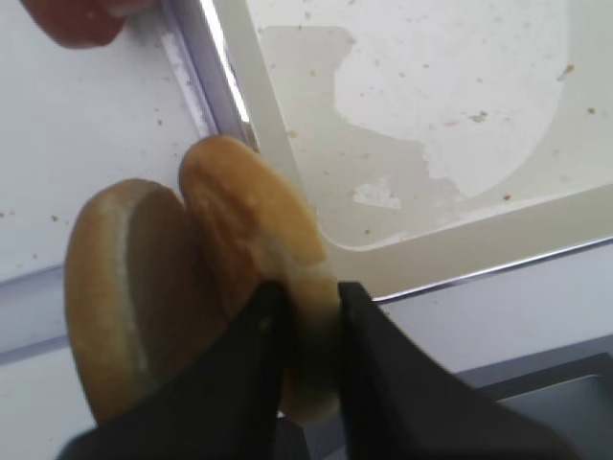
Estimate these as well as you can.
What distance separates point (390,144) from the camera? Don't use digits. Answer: eighteen centimetres
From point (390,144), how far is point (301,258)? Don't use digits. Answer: nine centimetres
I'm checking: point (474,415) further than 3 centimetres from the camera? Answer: yes
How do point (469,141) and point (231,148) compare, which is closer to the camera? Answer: point (231,148)
